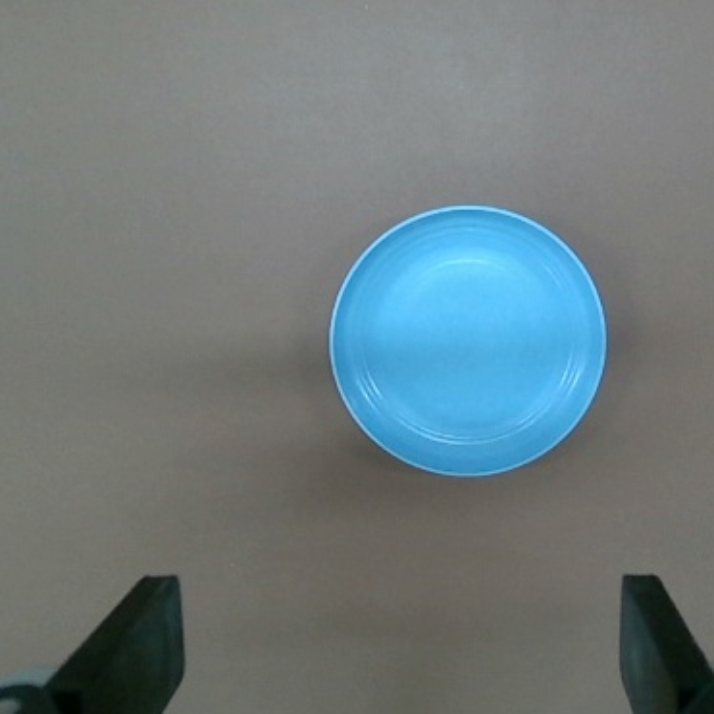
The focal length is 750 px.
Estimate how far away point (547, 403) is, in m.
0.556
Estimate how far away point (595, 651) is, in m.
0.600
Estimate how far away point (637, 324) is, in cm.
56.2
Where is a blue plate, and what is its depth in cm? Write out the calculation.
Pixel: (468, 331)
Edge pixels: (331, 340), (605, 340)
Size in the image = 605 − 331 = 274 px
Physical size ≈ 19.6 cm
Depth = focal length × physical size / size in the image = 750 × 19.6 / 274 = 53.6 cm
